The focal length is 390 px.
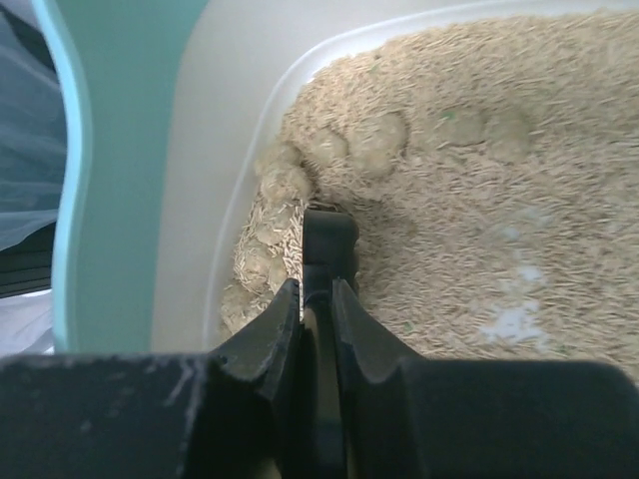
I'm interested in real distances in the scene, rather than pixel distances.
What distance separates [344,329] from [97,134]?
14.2 centimetres

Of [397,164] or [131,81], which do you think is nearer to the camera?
[131,81]

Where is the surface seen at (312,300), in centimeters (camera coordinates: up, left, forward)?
(-2.1, 0.3, 14.3)

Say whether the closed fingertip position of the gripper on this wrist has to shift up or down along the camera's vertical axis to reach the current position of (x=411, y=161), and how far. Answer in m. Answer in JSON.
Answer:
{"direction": "up", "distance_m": 0.065}

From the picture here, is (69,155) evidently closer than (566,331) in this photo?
Yes

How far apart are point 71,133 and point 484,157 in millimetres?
198

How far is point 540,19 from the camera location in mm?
198

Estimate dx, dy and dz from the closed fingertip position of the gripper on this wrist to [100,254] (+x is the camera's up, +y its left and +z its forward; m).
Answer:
(0.012, 0.104, 0.035)

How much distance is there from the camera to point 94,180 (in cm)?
17.0

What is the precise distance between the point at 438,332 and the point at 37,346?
32.0 cm

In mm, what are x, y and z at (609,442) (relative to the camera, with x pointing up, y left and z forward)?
(-15, -22, 29)

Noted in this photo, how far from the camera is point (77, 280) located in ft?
0.559

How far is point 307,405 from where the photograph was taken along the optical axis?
9.2 centimetres

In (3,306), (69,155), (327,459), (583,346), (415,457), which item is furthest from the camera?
(3,306)

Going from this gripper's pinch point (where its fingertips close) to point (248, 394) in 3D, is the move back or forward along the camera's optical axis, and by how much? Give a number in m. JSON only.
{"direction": "back", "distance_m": 0.104}

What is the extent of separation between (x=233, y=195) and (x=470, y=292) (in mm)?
169

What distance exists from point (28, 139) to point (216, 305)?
15.0 cm

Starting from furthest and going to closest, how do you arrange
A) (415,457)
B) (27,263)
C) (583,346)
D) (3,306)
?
(3,306), (27,263), (583,346), (415,457)

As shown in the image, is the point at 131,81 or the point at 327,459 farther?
the point at 131,81

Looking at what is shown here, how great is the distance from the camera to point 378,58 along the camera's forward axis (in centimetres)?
24.8

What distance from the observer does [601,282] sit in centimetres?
18.2

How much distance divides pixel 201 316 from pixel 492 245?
19.6cm

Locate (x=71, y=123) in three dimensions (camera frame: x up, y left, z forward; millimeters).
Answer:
(50, 104, 161)

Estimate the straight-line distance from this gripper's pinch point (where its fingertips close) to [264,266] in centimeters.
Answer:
12.9

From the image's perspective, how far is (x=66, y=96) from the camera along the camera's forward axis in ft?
0.516

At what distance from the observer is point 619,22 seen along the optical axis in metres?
0.183

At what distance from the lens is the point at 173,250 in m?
0.246
